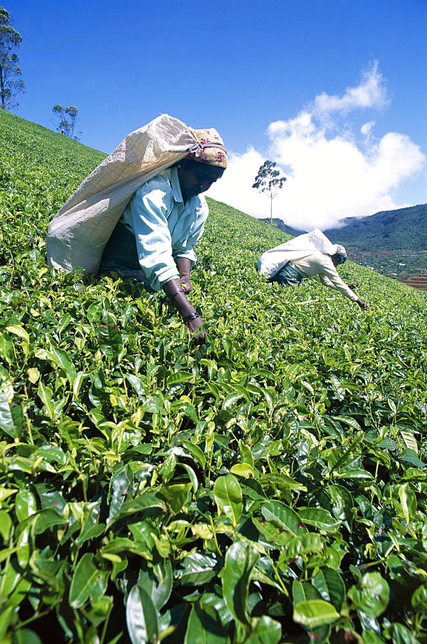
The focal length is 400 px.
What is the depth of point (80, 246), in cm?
174.5
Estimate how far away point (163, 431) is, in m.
1.020
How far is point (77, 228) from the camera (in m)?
1.703
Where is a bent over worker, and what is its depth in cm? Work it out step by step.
Position in the image: (143, 212)
Edge pixels: (104, 274), (193, 129)
Span in pixels = √((193 - 104)² + (274 - 129)²) = 170 px
True span ≈ 70.9 cm
Distance from the camera = focal length × true span / span in pixels = 400 × 70.9 / 170 = 166.8 cm
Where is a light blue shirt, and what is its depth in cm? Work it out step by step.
Position in the image: (163, 225)
Edge pixels: (158, 290), (167, 169)
Span in pixels = √((167 - 158)² + (290 - 169)²) = 121 px
True span ≈ 48.3 cm
Distance from the camera = focal length × true span / span in pixels = 400 × 48.3 / 121 = 159.7 cm
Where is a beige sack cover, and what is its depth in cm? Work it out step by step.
Position in the image: (113, 192)
Edge pixels: (49, 265), (176, 119)
Span in pixels = √((176 - 49)² + (265 - 119)²) = 194 px
True span ≈ 80.4 cm
Distance from the camera = focal length × true span / span in pixels = 400 × 80.4 / 194 = 165.8 cm
